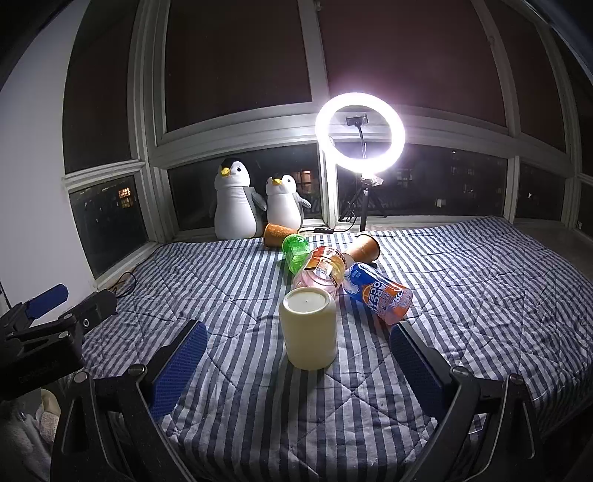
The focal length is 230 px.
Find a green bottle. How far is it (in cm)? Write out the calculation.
Position in the image: (295, 246)
Opposite edges: (285, 256), (309, 247)
Size in pixels = sqrt((309 - 285)^2 + (256 - 247)^2) = 26 px
True size ≈ 6.1 cm
Depth = focal length * true size / size in pixels = 230 * 6.1 / 26 = 54.0 cm
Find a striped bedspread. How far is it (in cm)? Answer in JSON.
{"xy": [478, 261], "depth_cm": 46.1}
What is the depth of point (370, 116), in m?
0.621
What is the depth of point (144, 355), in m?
0.309
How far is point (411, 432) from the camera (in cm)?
17.7
